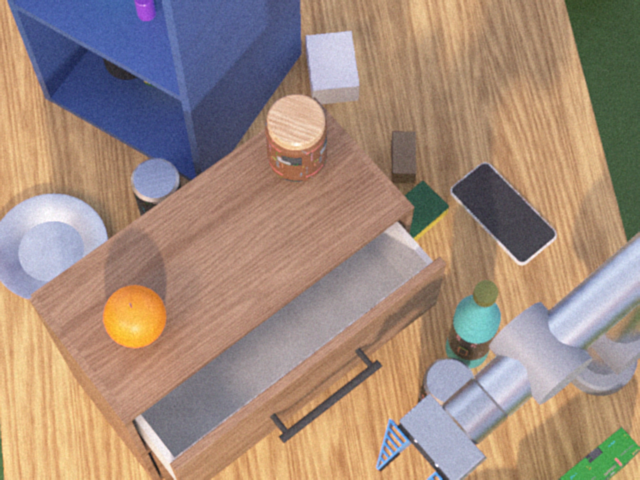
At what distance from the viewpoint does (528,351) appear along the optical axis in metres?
1.421

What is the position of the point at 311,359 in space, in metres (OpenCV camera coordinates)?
(-0.010, 0.137, 1.552)

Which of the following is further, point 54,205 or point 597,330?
point 54,205

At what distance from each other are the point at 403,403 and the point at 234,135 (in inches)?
18.07

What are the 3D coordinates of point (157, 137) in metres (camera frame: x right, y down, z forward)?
(-0.239, -0.151, 1.993)

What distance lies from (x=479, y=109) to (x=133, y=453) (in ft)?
2.364

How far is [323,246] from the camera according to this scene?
159.3cm

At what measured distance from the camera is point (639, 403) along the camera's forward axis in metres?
1.856

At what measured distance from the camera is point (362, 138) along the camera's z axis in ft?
6.586

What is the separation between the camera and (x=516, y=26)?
2.080 meters

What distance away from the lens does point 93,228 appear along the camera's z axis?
1.937m

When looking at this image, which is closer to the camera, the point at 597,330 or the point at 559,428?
the point at 597,330

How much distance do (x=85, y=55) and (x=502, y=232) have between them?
67.9 cm

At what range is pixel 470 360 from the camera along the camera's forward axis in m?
1.837

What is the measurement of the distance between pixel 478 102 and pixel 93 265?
2.339 feet

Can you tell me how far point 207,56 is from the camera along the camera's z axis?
66.86 inches

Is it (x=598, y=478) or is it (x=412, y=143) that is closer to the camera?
(x=598, y=478)
